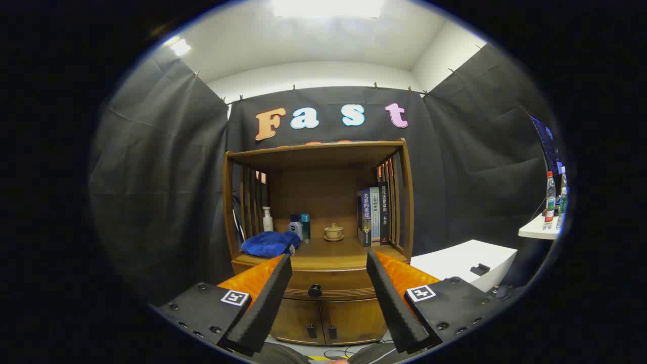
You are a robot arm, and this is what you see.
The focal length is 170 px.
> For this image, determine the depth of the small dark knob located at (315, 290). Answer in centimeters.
40.1cm.
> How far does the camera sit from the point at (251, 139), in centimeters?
147.7cm.
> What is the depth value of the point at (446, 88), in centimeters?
115.1cm.
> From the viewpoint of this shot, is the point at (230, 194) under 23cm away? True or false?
False.
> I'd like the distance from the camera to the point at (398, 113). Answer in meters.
1.401m.
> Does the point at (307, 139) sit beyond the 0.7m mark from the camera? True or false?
True.
